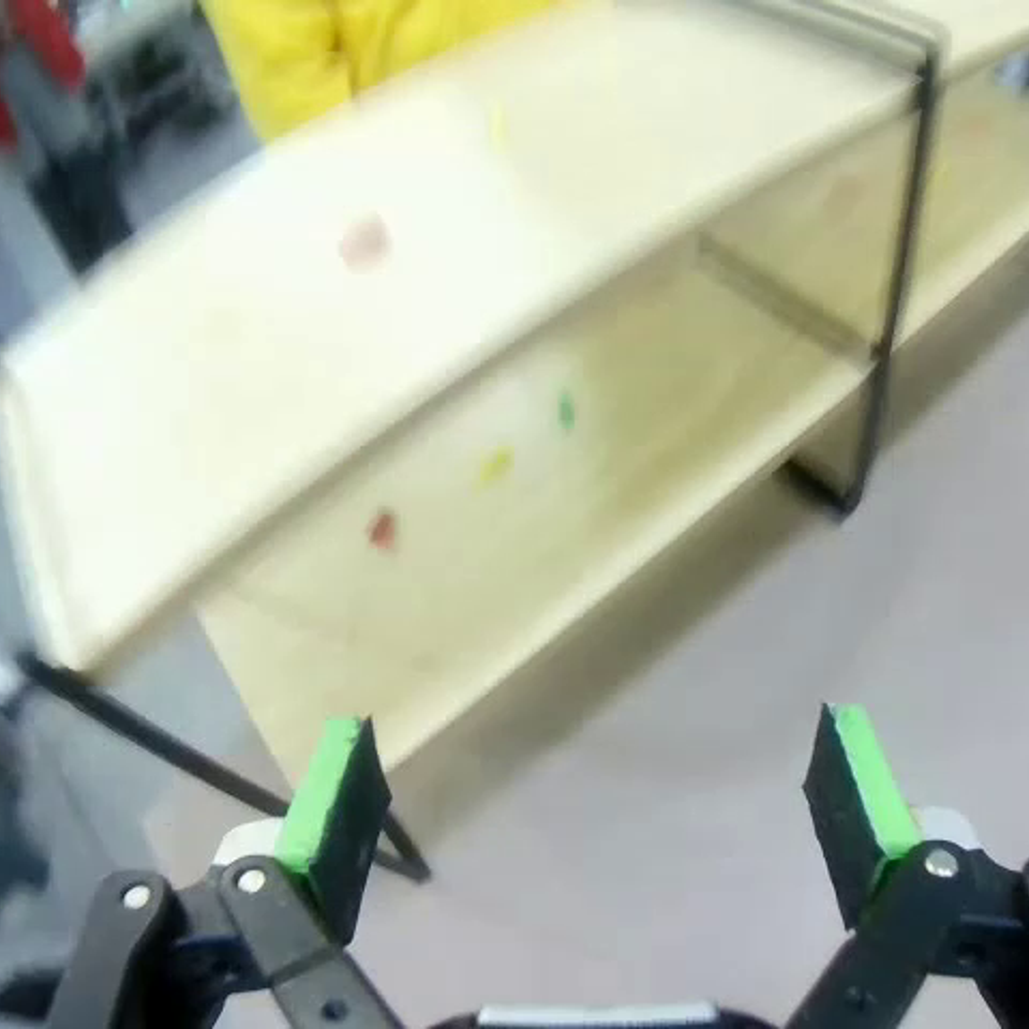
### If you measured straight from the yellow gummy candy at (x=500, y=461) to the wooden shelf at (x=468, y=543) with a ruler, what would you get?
55 millimetres

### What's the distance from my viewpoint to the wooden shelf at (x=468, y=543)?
422 millimetres

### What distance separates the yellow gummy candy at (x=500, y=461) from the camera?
447 millimetres

